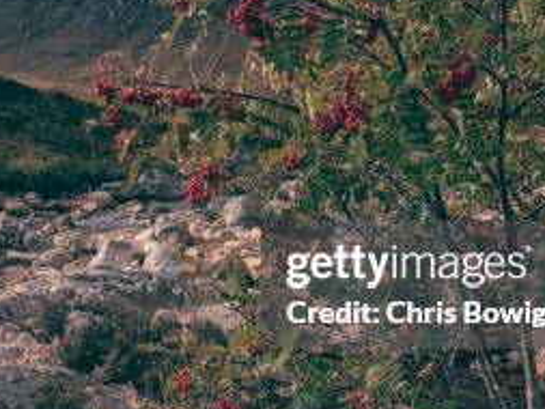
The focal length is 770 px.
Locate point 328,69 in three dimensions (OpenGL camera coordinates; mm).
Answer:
(266, 658, -3813)

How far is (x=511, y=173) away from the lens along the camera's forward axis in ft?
13.9

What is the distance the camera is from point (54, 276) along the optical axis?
14.1 meters

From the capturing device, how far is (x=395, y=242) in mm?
4960

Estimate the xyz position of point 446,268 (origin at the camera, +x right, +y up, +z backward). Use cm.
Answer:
(86, -31, -417)

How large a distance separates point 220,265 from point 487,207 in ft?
5.41

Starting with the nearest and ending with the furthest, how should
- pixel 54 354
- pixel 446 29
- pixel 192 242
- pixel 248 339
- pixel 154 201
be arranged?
pixel 446 29
pixel 248 339
pixel 54 354
pixel 192 242
pixel 154 201

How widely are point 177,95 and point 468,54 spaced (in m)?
1.37

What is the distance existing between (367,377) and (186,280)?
1451 millimetres

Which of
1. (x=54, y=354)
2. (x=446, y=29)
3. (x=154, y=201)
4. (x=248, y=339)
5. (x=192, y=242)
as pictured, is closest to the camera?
(x=446, y=29)

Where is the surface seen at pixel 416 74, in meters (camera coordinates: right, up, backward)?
(0.56, 0.52, -3.17)

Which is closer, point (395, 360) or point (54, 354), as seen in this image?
point (395, 360)

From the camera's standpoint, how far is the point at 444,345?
5.54 m

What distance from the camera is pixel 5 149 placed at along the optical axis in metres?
33.7

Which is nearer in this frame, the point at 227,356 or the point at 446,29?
the point at 446,29

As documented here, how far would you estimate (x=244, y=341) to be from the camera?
4338 millimetres

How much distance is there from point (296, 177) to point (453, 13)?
3.69 feet

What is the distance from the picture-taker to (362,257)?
16.0 feet

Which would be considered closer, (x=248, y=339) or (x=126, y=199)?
(x=248, y=339)

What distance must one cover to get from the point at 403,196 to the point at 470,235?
988 mm

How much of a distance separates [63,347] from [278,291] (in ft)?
19.3

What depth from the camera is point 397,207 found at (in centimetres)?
441

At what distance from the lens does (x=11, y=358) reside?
9835mm
